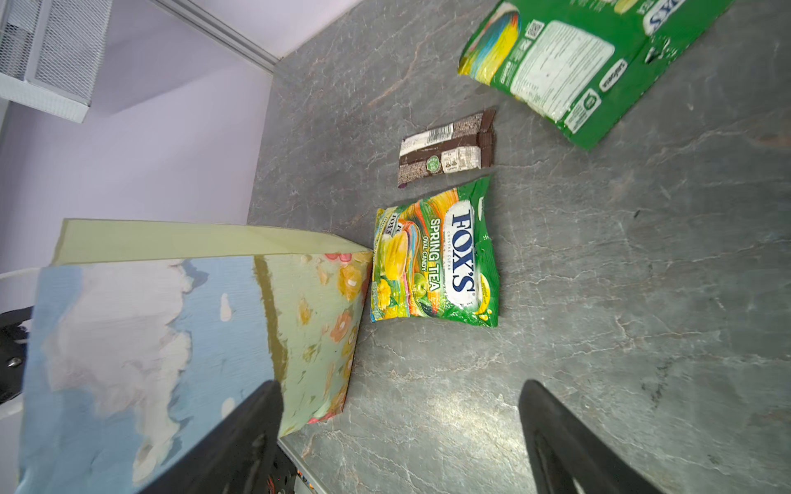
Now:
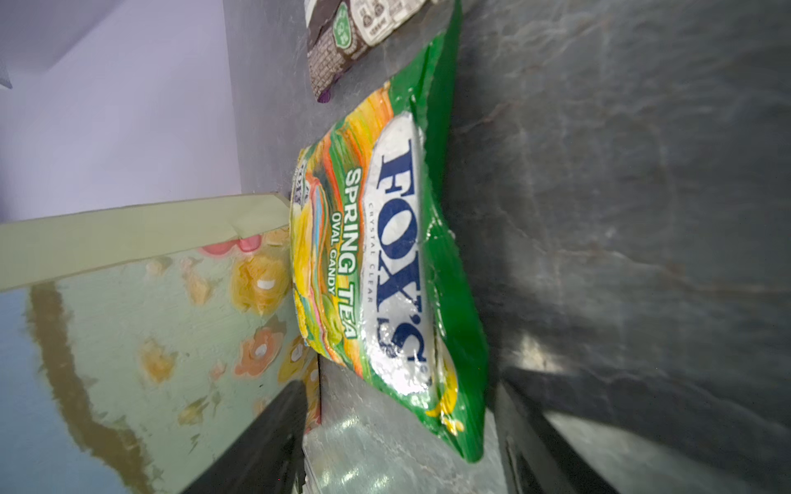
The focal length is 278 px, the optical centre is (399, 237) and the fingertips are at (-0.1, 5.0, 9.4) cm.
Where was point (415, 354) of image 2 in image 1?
[470, 288]
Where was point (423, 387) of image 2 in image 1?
[473, 301]
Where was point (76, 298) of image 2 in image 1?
[272, 266]
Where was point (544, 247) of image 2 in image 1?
[516, 246]
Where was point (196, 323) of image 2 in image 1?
[322, 295]
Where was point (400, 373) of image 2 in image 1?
[463, 298]
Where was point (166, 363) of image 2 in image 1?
[307, 314]
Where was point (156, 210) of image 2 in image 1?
[294, 230]
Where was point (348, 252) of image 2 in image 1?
[434, 252]
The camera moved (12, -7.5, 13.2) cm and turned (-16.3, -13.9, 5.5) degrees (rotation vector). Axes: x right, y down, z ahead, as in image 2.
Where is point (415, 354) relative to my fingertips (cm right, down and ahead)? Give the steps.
Same point in image 1: (470, 288)
Lens distortion: small
Without the rotation = (470, 288) rotated by (16.3, 13.9, -5.5) degrees = (549, 198)
Disparity in y = 198 - 354 = -156 px
Pixels from centre = 198 - 237 = -39 px
Depth = (focal length * move down - pixels from centre * move ahead) / disparity = (278 * (-7.5) - (-39) * 13.2) / (-156) = (-2085 - (-514.8)) / (-156) = -1570.2 / (-156) = 10.1 cm
Right of the camera ~ 0.6 cm
Down from the camera ~ 3.9 cm
From the fingertips = (right, down, depth) - fingertips = (0.6, 3.9, 10.1) - (-0.1, 5.0, 9.4) = (0.7, -1.1, 0.7) cm
If I closed now, would that point be between the fingertips? maybe
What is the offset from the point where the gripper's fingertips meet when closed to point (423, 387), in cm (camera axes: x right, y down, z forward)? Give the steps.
Same point in image 1: (473, 301)
Lens distortion: small
Without the rotation = (473, 301) rotated by (16.3, 13.9, -5.5) degrees = (552, 212)
Disparity in y = 212 - 387 = -175 px
Pixels from centre = 212 - 237 = -25 px
Depth = (focal length * move down - pixels from centre * move ahead) / disparity = (278 * (-7.5) - (-25) * 13.2) / (-175) = (-2085 - (-330)) / (-175) = -1755 / (-175) = 10.0 cm
Right of the camera ~ 0.8 cm
Down from the camera ~ 5.1 cm
From the fingertips = (right, down, depth) - fingertips = (0.8, 5.1, 10.0) - (-0.1, 5.0, 9.4) = (0.9, 0.1, 0.6) cm
If I closed now, would that point be between the fingertips? yes
